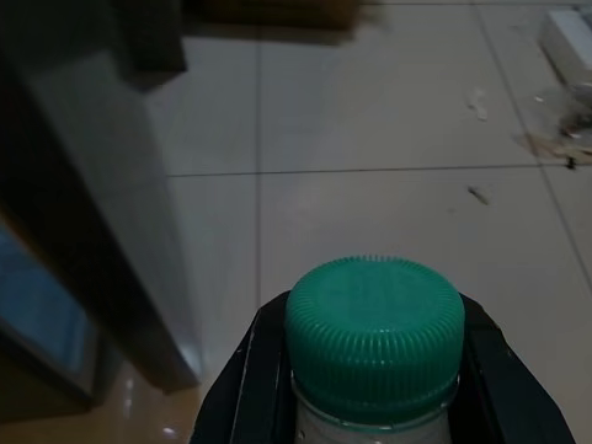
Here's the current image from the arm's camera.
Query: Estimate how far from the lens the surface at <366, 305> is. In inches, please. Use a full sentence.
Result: From the lens, the surface at <366, 305> is about 2.7 in away.
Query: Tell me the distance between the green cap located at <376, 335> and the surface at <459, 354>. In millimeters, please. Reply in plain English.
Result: Straight-line distance, the green cap located at <376, 335> to the surface at <459, 354>: 16 mm.
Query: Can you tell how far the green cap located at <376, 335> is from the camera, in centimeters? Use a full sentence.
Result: The distance from the camera to the green cap located at <376, 335> is 6.4 cm.
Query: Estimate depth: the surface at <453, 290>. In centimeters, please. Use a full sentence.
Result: The estimated depth of the surface at <453, 290> from the camera is 7.5 cm.
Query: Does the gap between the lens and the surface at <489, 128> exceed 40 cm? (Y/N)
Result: Y.
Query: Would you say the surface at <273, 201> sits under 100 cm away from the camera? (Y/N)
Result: Y.
